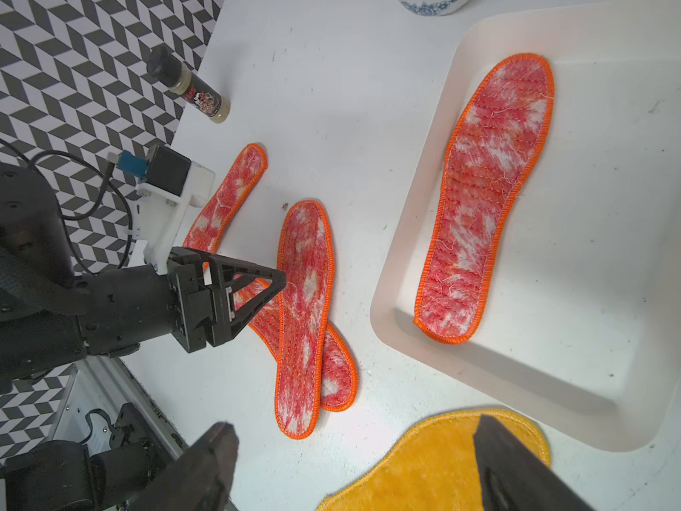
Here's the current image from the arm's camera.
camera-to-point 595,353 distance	7.9 in
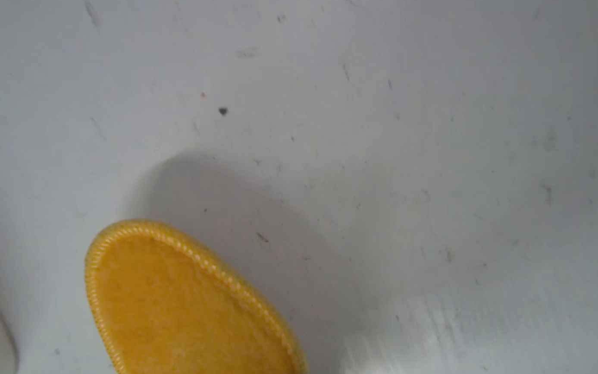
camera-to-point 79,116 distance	4.5 in
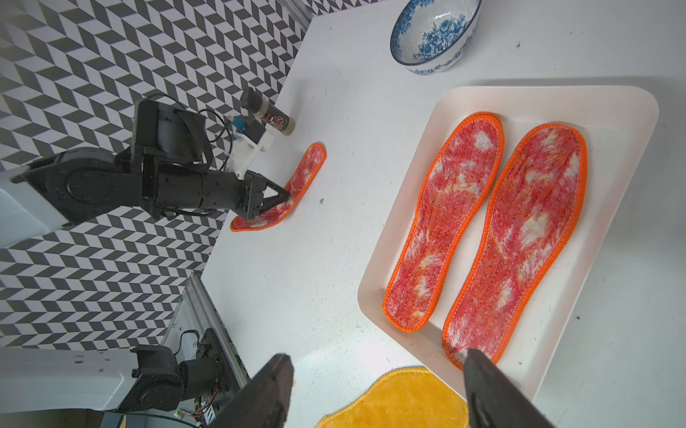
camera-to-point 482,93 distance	10.6 in
